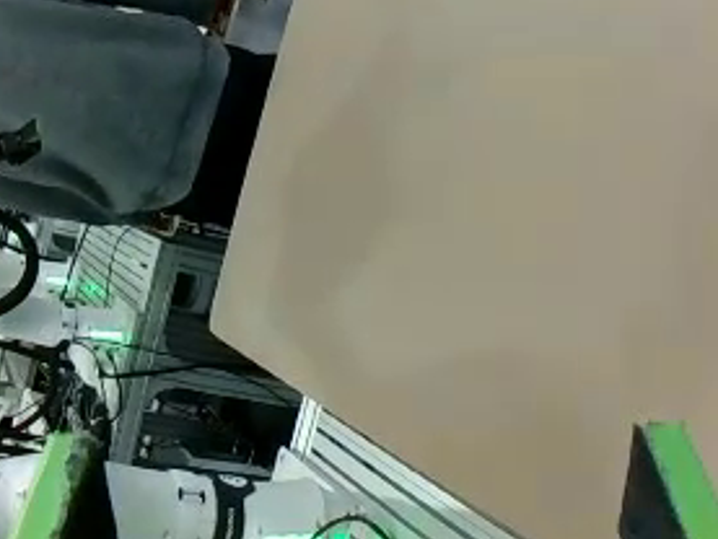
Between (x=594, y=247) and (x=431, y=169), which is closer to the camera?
(x=594, y=247)

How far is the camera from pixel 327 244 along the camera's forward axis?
1.008 m

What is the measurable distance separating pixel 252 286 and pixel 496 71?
489 millimetres

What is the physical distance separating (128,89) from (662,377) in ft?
3.920

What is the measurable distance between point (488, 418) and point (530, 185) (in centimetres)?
18.4

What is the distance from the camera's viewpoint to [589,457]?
23.64 inches

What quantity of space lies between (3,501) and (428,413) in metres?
0.533

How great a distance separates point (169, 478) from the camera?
1079 mm

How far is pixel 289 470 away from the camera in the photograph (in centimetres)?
126.0

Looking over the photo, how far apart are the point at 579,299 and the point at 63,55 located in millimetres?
1124

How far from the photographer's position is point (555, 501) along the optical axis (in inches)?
24.38

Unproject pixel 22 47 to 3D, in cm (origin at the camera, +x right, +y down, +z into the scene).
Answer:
(-56.0, -36.3, 145.3)

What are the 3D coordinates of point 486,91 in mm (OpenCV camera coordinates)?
(112, -154, 801)

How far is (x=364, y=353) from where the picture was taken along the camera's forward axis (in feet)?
2.921

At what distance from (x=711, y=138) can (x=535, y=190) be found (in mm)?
175

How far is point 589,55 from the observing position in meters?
0.684

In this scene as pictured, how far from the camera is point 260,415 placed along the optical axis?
8.967ft

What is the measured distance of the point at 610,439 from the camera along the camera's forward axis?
587 millimetres

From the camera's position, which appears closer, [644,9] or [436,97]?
[644,9]

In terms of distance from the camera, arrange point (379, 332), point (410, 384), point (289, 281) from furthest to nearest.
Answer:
point (289, 281), point (379, 332), point (410, 384)

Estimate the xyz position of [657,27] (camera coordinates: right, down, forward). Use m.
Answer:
(0.212, -0.169, 0.624)

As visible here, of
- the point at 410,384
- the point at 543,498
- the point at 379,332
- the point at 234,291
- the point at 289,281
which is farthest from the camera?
the point at 234,291

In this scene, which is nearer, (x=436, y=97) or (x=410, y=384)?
(x=410, y=384)
